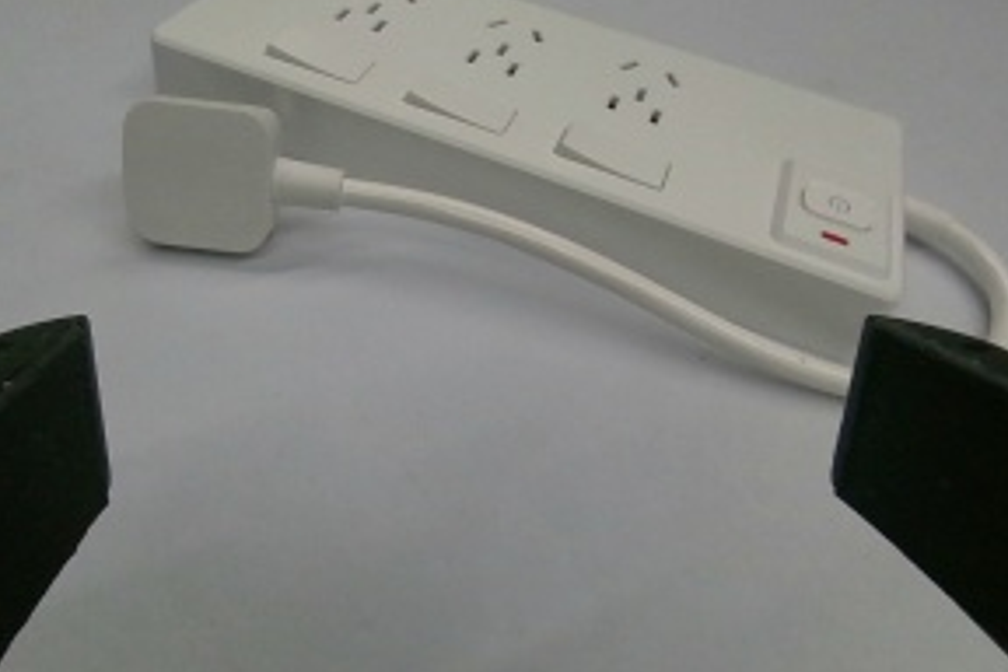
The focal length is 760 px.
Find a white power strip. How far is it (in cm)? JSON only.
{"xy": [712, 173], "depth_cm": 20.2}
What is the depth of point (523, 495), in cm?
16.2
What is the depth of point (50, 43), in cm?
25.2
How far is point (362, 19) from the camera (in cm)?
23.5
